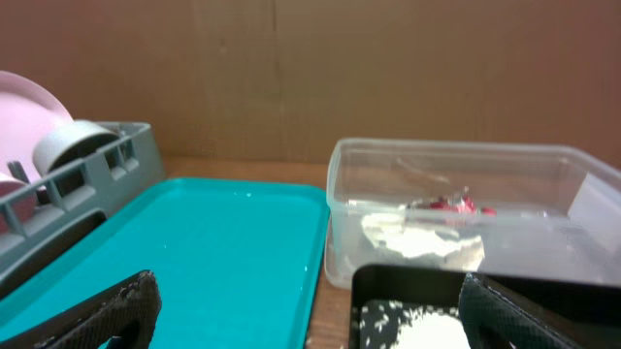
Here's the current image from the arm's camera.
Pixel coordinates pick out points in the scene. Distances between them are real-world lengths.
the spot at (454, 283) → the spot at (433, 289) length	0.8 in
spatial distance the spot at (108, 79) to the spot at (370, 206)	23.9 in
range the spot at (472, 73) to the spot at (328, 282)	16.5 in
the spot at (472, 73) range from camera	20.5 in
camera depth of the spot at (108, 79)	24.6 in
